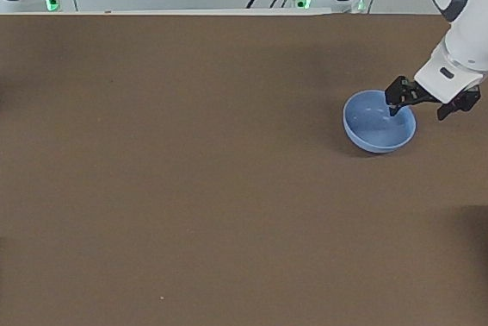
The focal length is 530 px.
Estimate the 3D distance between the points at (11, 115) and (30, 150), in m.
0.10
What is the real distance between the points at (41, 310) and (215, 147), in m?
0.43
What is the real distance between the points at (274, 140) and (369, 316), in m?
0.36
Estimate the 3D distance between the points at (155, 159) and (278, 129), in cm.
25.7
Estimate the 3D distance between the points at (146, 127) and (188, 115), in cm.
9.1
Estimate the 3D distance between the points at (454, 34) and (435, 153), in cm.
32.7
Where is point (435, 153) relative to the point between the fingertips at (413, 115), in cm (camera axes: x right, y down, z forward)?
5.9, 7.2, 3.3
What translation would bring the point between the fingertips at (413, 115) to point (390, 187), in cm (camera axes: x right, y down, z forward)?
-4.9, 13.4, -1.2
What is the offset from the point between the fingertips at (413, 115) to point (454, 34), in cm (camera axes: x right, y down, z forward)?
-3.3, -12.2, -21.3
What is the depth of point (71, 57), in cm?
116.7
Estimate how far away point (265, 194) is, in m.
0.98
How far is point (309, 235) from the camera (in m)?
0.94
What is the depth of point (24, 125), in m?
1.06
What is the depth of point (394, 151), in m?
1.02
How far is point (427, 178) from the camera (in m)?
1.00
